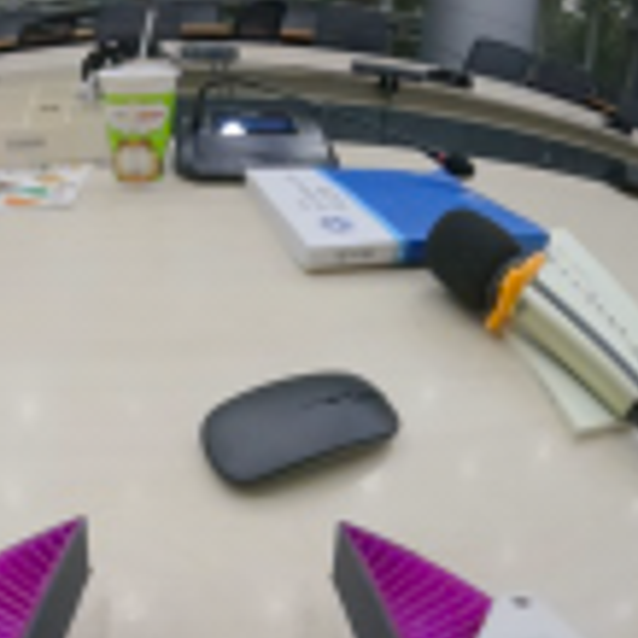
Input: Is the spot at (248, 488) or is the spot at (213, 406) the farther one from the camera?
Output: The spot at (213, 406).
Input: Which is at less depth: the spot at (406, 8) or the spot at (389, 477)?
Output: The spot at (389, 477).
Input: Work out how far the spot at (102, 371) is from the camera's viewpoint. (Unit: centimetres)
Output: Approximately 29.8cm.
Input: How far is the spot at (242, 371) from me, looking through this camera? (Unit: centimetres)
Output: Approximately 32.1cm.
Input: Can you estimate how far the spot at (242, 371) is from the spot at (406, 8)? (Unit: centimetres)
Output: Approximately 591.6cm.
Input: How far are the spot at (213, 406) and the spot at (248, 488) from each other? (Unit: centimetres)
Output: Approximately 6.2cm.
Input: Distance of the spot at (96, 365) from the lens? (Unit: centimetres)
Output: Approximately 30.2cm.
